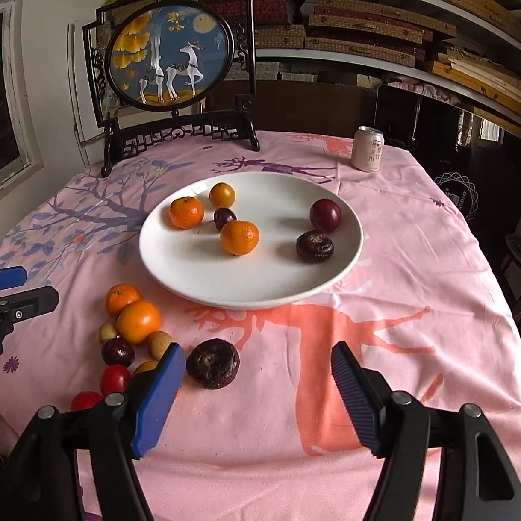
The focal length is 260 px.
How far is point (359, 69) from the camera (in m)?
0.923
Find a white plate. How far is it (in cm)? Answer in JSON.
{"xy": [263, 291], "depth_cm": 25.0}
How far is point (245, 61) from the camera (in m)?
0.461
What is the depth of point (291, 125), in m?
1.101
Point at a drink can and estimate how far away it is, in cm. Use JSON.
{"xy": [367, 148], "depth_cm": 45.2}
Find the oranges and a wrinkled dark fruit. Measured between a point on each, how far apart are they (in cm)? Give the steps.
Oranges: at (186, 213), depth ≈ 30.5 cm
Wrinkled dark fruit: at (213, 363), depth ≈ 18.5 cm
Offset across the image ≈ 15.3 cm
Depth offset = 30.5 - 18.5 = 12.0 cm
Distance = sqrt(offset across the image^2 + depth offset^2) = sqrt(15.3^2 + 12.0^2) = 19.4 cm
